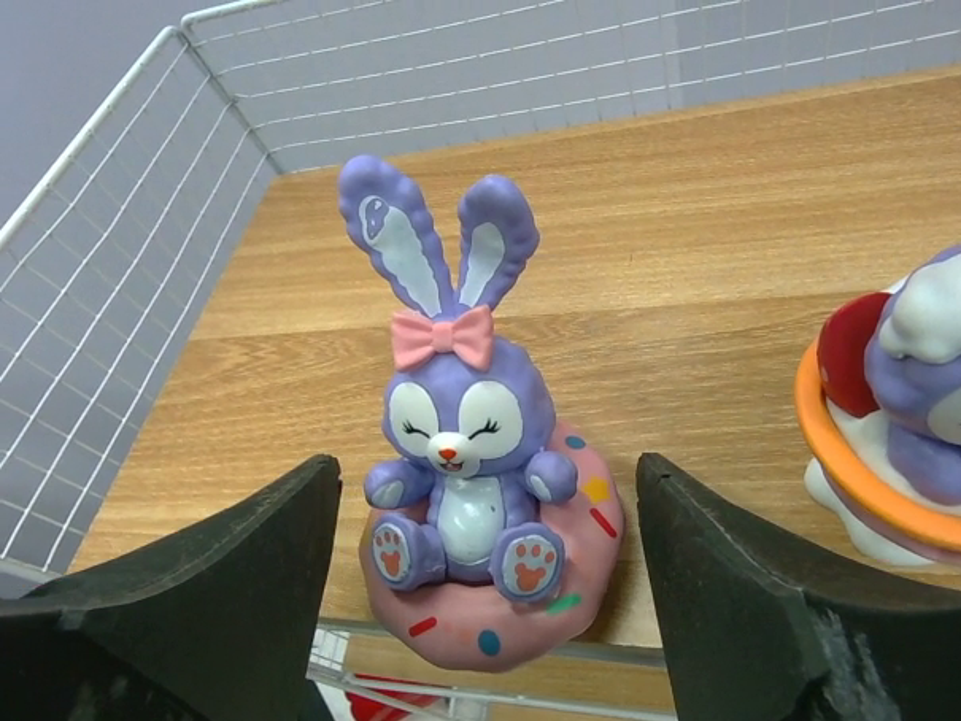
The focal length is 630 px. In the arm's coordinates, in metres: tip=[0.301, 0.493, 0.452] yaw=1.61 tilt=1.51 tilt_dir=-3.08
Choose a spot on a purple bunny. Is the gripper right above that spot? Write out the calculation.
Purple bunny: at (463, 431)
Spot straight below the gripper: (487, 467)
Offset right in the image: about 0.004 m
Offset up in the image: about -0.006 m, after correcting for the viewing angle (in raw pixels, the point is above the landing spot)
Image right, in the arm's axes = (cos(yaw), sin(yaw)) = (cos(1.61), sin(1.61)) = (-0.039, 0.999)
Image up, in the arm's axes = (-sin(yaw), cos(yaw)) = (-0.999, -0.039)
Move = offset right * image right + offset up * image up = 0.004 * (-0.039, 0.999) + (-0.006) * (-0.999, -0.039) = (0.006, 0.004) m
New position = tip + move = (0.301, 0.493) + (0.006, 0.004) = (0.307, 0.497) m
Length of the move = sqrt(0.006^2 + 0.004^2) = 0.007 m
Lined up (within 0.02 m)? 0.007 < 0.02, so yes
